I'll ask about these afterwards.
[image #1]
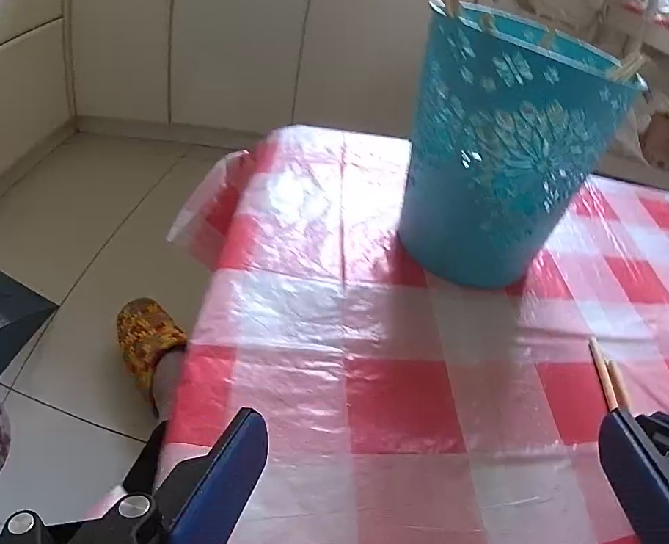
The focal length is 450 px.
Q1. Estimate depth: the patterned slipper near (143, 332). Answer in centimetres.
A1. about 64.1 cm

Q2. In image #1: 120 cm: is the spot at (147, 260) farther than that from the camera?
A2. no

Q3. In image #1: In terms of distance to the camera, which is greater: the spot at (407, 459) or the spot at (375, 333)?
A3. the spot at (375, 333)

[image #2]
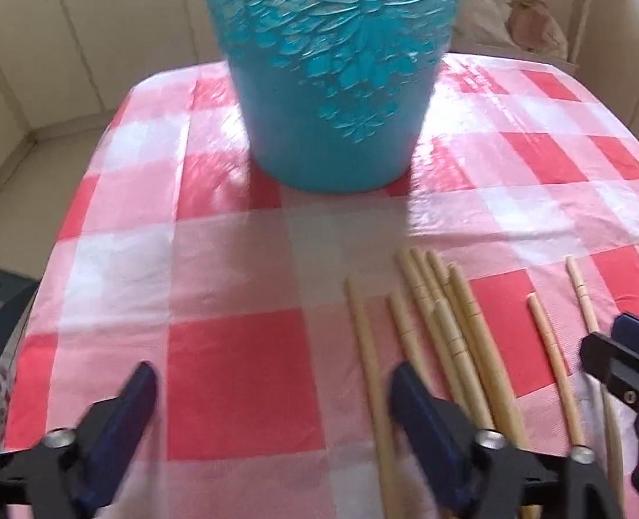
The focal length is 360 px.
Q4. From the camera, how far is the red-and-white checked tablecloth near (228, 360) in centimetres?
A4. about 12.7 cm

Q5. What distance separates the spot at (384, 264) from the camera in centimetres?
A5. about 15.7 cm

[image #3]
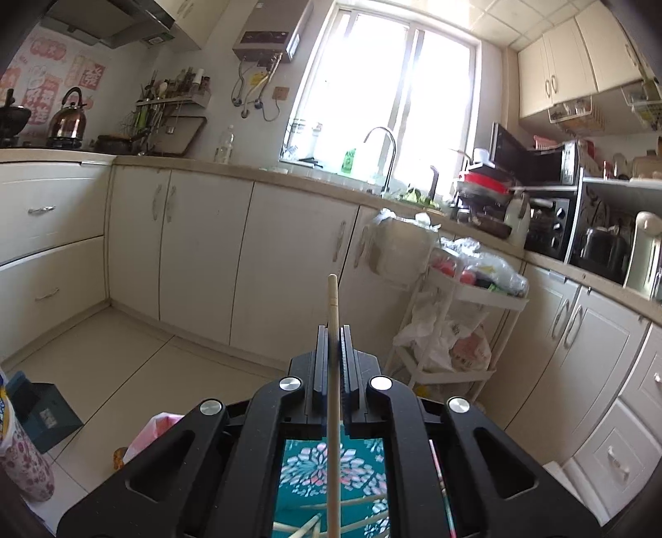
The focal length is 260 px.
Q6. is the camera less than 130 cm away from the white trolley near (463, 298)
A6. yes

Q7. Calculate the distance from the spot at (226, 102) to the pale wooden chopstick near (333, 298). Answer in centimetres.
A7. about 159.5 cm

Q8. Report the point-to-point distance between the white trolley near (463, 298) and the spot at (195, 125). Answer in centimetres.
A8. about 159.3 cm

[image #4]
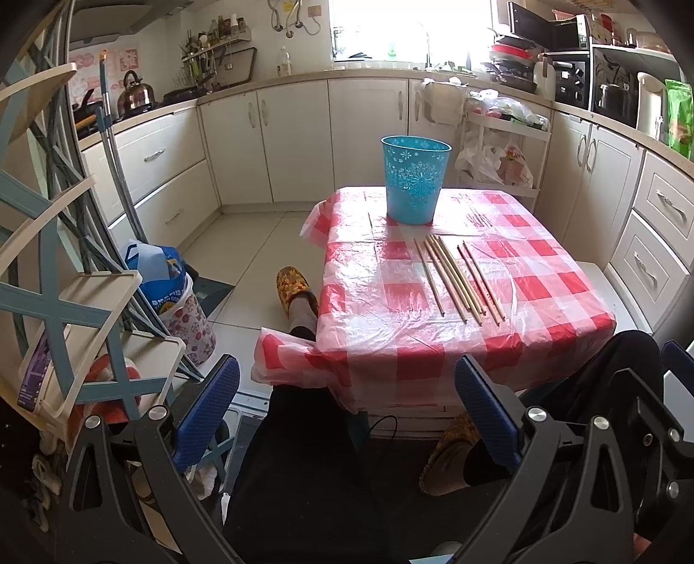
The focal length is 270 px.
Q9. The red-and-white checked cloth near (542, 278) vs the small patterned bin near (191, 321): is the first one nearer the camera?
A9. yes

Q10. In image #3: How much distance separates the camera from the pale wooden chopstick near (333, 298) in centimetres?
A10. about 14.1 cm

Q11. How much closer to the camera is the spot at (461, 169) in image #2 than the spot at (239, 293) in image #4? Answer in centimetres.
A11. 82.5 cm

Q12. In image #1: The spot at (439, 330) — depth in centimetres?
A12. about 25.5 cm

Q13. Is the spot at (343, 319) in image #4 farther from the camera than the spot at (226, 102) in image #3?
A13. no

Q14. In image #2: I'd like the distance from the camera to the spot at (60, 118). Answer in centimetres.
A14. about 95.7 cm

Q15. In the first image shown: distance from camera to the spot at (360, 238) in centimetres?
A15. about 31.1 cm

